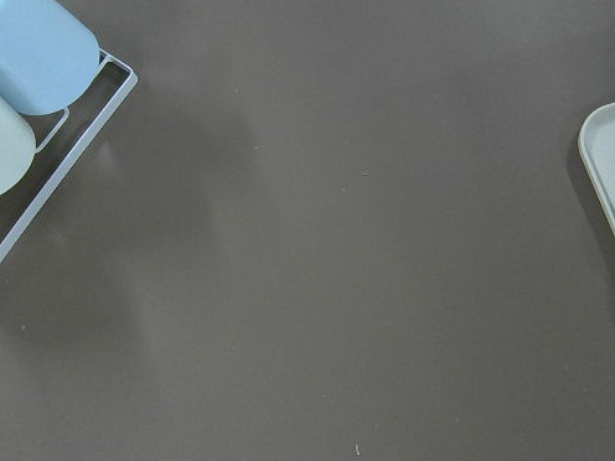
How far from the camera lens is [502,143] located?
46.3cm

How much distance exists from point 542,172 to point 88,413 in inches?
15.57

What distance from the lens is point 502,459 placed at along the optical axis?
1.377ft

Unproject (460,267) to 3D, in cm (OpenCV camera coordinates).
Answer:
(11.9, 2.8, 44.6)

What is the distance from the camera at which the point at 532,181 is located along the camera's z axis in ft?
1.498

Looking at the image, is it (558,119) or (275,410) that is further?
(558,119)

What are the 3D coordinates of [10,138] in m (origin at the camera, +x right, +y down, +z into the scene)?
(-0.182, -0.057, 0.356)

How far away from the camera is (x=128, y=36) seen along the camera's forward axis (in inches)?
19.38

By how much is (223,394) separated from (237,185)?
0.161 m

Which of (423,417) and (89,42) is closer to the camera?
(89,42)

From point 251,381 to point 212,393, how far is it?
30mm

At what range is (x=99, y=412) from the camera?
43.6cm

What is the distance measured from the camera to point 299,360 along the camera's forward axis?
1.436 ft

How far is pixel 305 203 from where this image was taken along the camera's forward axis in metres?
0.460

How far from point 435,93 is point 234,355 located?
0.265 metres

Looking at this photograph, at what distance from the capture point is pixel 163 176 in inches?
18.43

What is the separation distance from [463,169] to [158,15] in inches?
11.45

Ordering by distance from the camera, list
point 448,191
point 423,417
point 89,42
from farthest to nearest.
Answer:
point 448,191 → point 423,417 → point 89,42

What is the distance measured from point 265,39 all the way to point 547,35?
0.239m

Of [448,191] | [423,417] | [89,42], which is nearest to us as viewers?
[89,42]

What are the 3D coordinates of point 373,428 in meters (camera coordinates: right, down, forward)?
(0.049, 0.145, 0.427)

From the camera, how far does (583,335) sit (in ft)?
1.422

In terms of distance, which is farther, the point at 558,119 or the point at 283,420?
the point at 558,119
